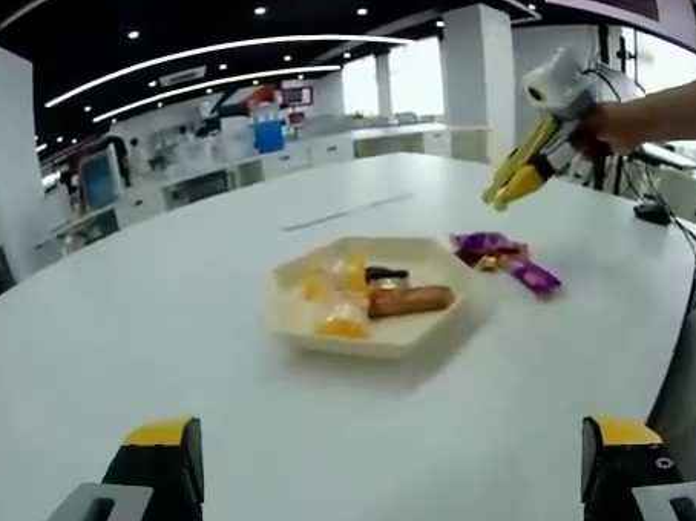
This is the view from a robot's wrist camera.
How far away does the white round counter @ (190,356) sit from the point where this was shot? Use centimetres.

Maybe 29.4 centimetres.

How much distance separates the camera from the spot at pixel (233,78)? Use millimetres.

I'd estimate 5842 millimetres.

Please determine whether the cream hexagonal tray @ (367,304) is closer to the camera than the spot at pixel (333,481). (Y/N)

N

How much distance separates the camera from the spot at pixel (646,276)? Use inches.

The camera is 11.7 inches from the spot at pixel (646,276).

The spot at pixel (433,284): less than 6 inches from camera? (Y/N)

N

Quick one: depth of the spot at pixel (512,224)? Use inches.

It's about 19.5 inches away.

